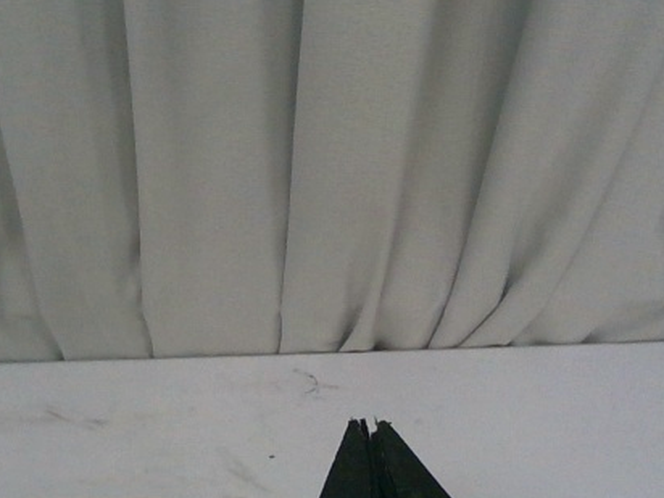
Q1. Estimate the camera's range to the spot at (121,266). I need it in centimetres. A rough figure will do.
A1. around 43 centimetres

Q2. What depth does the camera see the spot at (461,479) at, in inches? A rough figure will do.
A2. around 16 inches

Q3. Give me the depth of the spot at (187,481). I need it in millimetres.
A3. around 403 millimetres

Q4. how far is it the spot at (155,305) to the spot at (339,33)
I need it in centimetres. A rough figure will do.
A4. around 23 centimetres

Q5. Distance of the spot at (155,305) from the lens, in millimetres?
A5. around 458 millimetres

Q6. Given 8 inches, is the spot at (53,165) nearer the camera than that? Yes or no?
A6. no

